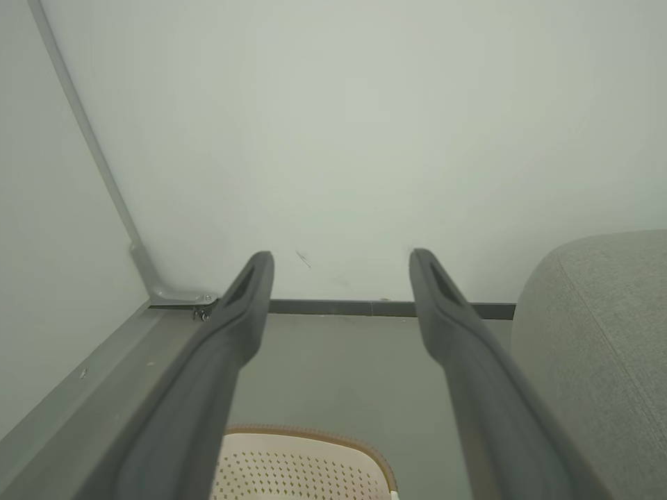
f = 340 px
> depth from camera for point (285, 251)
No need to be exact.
899 mm
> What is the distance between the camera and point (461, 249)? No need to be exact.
778 mm
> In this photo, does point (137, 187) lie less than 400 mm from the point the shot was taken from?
No
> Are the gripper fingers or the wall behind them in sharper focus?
The wall is in sharper focus, while the gripper fingers look blurry.
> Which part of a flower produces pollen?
The anther
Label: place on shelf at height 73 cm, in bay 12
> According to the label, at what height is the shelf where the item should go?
The shelf is at a height of 73 cm.
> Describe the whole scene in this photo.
Two grey gripper fingers reach toward a plain pale wall with a dark strip along its base. A cream perforated container sits on the grey floor below, and a rounded grey fabric-covered piece of furniture is on the right. A grey strip runs down the wall on the left.
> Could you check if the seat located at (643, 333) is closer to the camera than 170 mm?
No
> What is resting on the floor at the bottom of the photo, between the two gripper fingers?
A cream-coloured container with small holes is on the floor between the gripper fingers.
